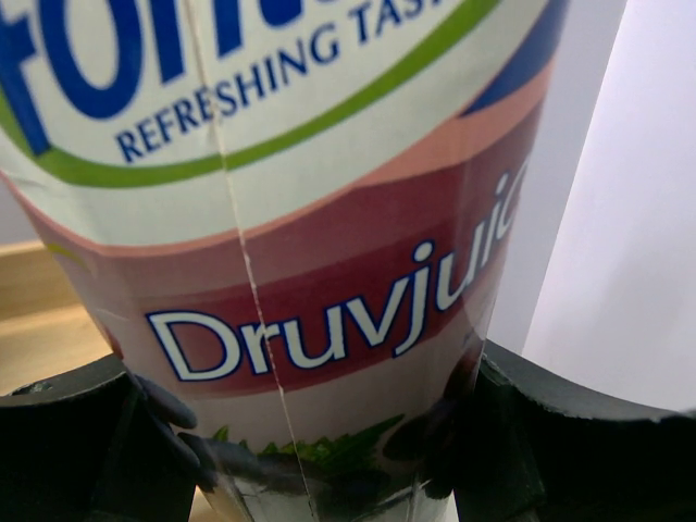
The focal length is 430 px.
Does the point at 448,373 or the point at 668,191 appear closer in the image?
the point at 448,373

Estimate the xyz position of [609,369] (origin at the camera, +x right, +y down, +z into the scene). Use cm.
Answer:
(39.7, 15.9, 63.6)

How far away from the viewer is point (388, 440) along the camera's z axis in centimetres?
7.4

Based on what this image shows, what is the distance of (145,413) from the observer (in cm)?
8.6

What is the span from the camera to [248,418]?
0.217ft

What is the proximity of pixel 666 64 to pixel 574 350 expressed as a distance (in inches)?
16.62

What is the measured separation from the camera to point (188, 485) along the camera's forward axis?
10.8cm

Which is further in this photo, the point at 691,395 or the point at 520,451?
the point at 691,395

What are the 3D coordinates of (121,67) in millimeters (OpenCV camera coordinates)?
(-22, -19, 41)

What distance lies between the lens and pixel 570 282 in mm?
676

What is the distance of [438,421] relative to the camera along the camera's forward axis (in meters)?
0.078

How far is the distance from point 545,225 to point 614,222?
0.308 ft

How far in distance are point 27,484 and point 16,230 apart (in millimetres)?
403

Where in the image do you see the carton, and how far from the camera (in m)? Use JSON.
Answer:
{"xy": [326, 219], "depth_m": 0.049}

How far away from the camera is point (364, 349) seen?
6.0 cm

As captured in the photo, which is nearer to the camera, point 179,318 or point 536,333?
point 179,318

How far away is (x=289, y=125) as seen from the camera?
0.143ft
